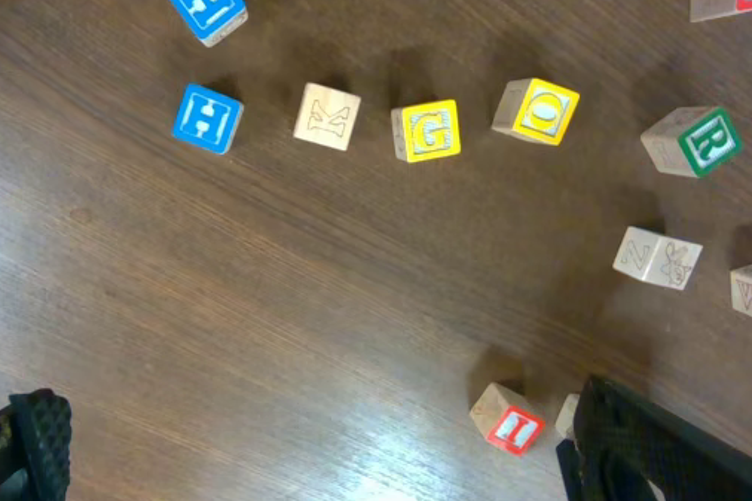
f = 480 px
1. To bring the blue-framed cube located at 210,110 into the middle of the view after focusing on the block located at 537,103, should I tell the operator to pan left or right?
left
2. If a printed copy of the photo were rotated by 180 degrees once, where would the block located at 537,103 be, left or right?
left
